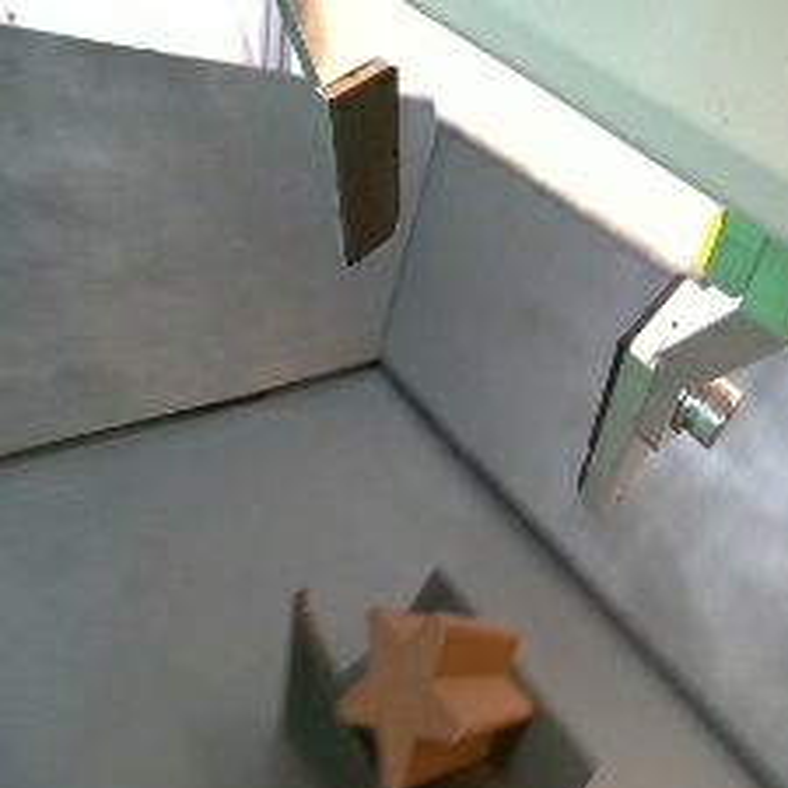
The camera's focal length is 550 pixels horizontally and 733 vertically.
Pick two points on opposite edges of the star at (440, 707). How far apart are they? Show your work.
True span ≈ 7.7 cm
Edge pixels: (402, 614), (465, 766)
Apparent span = √((465 - 402)² + (766 - 614)²) = 165 px
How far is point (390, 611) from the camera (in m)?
0.227
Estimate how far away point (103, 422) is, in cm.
37.1
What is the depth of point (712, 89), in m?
0.065
